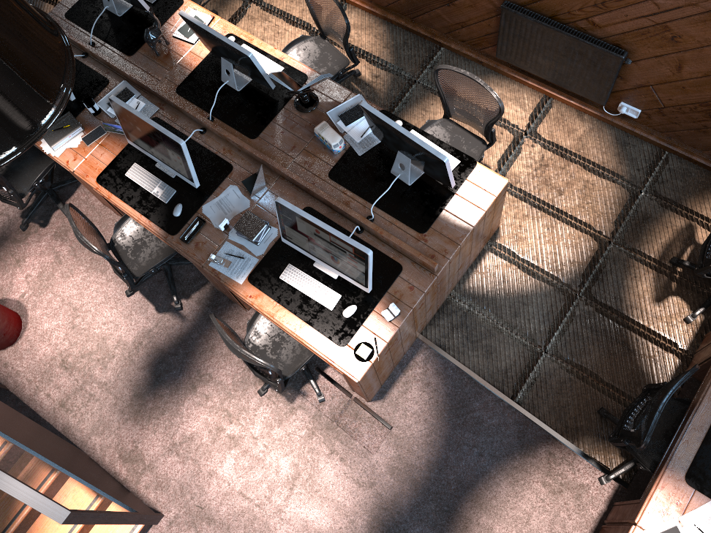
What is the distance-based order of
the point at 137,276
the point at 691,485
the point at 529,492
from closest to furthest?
1. the point at 691,485
2. the point at 529,492
3. the point at 137,276

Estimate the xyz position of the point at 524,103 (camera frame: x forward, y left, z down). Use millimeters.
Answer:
(5545, -1444, -1397)

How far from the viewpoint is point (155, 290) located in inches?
208

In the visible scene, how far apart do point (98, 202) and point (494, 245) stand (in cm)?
341

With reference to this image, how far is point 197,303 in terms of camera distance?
520 centimetres

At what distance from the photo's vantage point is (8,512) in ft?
13.5

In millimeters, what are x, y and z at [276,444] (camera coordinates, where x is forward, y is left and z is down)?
(4718, 576, 1295)

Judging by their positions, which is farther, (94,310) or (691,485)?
(94,310)

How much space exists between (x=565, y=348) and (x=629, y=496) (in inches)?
41.6

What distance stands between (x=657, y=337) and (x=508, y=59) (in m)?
2.52

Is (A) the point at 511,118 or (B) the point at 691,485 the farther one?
(A) the point at 511,118

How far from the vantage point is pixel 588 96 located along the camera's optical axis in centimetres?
520

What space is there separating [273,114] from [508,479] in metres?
3.13

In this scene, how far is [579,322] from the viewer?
480 centimetres

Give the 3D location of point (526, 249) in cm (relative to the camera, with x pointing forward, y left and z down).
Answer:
(506, -133, -13)

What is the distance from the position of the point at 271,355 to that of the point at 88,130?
232cm

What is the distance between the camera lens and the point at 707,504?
3.60 metres

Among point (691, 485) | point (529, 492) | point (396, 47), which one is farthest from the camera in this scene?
point (396, 47)

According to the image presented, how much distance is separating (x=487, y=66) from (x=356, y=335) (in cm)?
292

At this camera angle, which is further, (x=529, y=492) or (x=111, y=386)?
(x=111, y=386)

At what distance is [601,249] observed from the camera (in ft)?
16.4

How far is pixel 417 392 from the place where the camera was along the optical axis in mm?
4743

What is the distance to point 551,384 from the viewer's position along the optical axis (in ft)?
15.3
